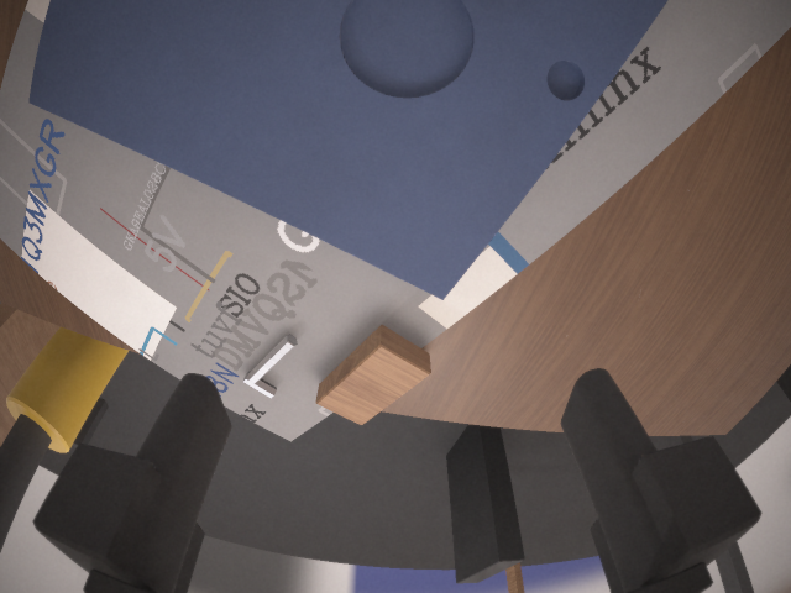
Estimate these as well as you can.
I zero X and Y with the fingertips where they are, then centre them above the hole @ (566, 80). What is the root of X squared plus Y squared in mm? 95
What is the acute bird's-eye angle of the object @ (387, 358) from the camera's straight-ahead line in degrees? 39
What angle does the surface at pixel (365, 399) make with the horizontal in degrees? 0
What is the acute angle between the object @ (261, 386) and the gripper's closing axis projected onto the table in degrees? 46
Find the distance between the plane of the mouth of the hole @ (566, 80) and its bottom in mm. 4
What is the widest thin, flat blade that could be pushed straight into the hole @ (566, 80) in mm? 14
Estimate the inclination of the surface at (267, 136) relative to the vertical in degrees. 90
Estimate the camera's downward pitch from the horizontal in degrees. 54
